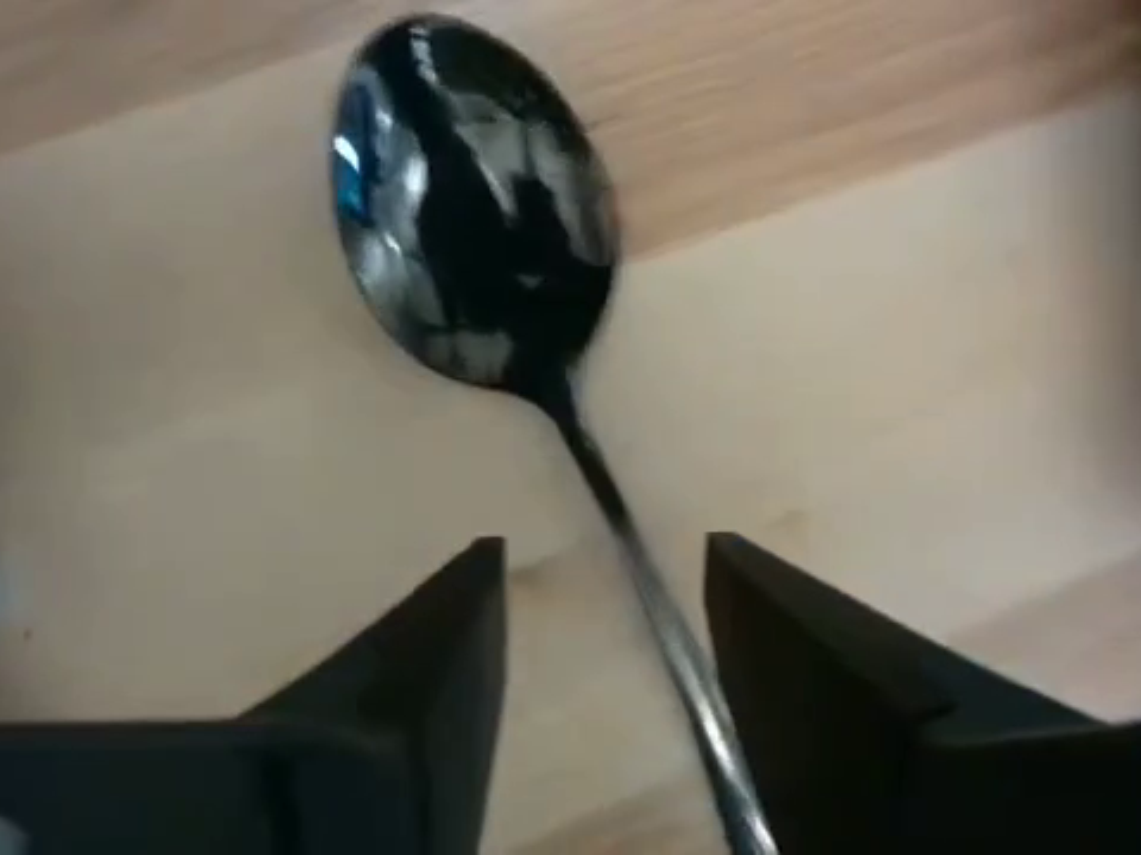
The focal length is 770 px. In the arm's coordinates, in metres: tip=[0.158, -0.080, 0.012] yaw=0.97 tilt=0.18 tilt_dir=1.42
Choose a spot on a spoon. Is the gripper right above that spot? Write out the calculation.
Spoon: pixel (471, 188)
Spot straight below the gripper: (548, 467)
Gap right in the image: about -0.015 m
Gap up in the image: about 0.053 m
Image right, in the arm's axes = (cos(yaw), sin(yaw)) = (cos(0.97), sin(0.97)) = (0.565, 0.825)
Image up, in the arm's axes = (-sin(yaw), cos(yaw)) = (-0.825, 0.565)
Move = gap right * image right + gap up * image up = -0.015 * (0.565, 0.825) + 0.053 * (-0.825, 0.565) = (-0.052, 0.018) m
Goal = tip + move = (0.158, -0.080) + (-0.052, 0.018) = (0.106, -0.062) m
Distance to move = sqrt((-0.052)^2 + 0.018^2) = 0.055 m
Lined up (within 0.02 m)? 0.055 >= 0.02, so no
